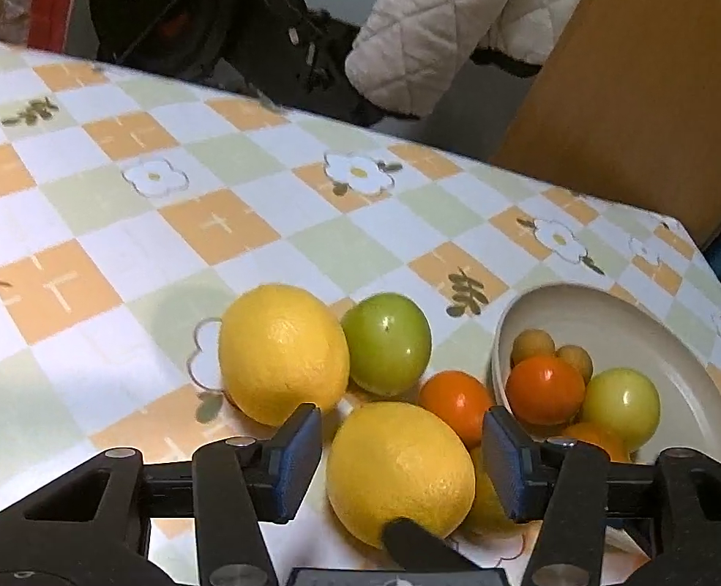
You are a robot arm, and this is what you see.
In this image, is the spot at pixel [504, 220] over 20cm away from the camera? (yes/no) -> yes
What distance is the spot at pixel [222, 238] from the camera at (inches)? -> approximately 12.2in
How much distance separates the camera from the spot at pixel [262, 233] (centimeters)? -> approximately 32.4cm
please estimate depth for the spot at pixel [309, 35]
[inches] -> approximately 32.1in
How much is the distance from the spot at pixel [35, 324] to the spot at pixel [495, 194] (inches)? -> approximately 14.8in
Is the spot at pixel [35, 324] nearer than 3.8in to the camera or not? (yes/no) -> no
